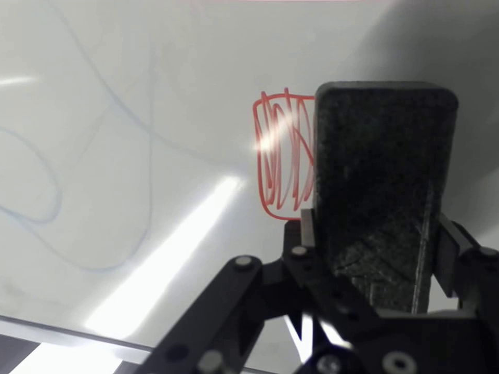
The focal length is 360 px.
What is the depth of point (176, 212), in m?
0.230
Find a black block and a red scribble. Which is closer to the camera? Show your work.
Black block: pixel (385, 145), depth ≈ 13.5 cm
Red scribble: pixel (284, 155), depth ≈ 20.5 cm
Depths: 13.5 < 20.5
Closer to the camera: black block
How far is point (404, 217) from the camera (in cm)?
14.4
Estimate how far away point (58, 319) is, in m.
0.286
